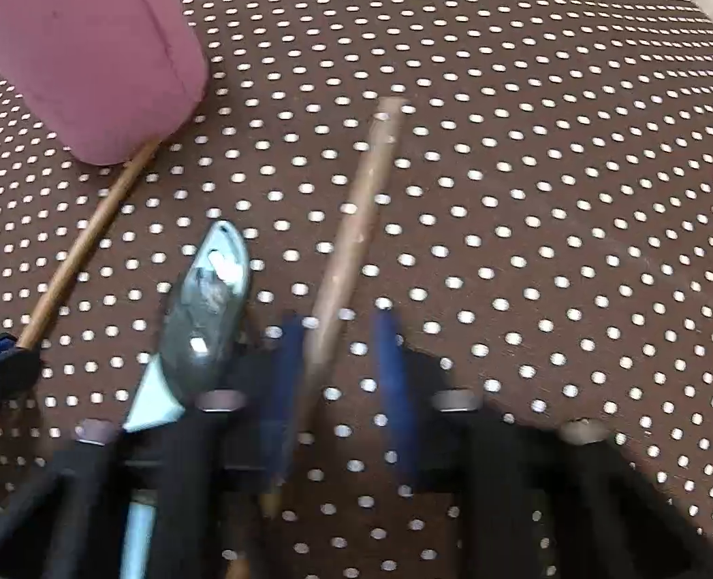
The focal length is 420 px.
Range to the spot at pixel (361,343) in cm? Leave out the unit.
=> 13.0
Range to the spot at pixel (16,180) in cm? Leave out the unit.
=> 15.4
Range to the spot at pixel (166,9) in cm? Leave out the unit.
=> 11.4
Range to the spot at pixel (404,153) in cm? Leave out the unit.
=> 14.8
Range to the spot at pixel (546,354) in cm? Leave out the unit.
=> 12.6
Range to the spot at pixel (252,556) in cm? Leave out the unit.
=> 10.9
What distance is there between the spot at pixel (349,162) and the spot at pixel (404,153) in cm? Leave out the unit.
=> 2.1
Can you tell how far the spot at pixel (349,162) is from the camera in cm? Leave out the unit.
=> 14.7
